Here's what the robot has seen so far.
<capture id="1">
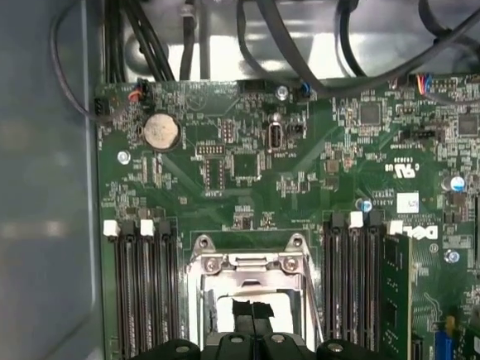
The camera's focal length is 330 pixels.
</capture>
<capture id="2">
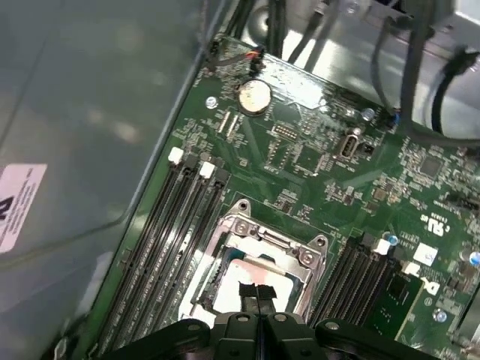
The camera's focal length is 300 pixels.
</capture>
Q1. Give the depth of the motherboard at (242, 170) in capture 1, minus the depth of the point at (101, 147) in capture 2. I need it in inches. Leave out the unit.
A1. 2.9

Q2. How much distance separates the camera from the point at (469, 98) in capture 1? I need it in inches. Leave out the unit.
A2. 7.9

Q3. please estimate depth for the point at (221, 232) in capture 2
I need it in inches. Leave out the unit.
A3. 7.7

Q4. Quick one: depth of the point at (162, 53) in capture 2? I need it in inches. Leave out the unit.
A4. 5.6

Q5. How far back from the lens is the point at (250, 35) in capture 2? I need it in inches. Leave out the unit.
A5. 8.2

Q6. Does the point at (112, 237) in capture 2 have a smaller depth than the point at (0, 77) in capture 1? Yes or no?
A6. no

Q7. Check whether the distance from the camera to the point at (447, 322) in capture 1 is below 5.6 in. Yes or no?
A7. no

